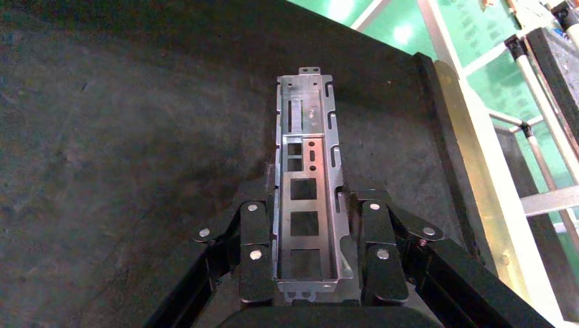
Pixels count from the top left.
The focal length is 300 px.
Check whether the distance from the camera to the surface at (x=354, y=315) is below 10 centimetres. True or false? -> true
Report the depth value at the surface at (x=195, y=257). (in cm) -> 9.6 centimetres
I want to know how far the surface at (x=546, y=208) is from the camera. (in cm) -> 44.8 centimetres
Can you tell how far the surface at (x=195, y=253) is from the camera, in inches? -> 3.8 inches
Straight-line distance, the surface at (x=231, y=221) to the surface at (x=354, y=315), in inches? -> 2.3 inches
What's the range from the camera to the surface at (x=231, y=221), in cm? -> 11.4 centimetres
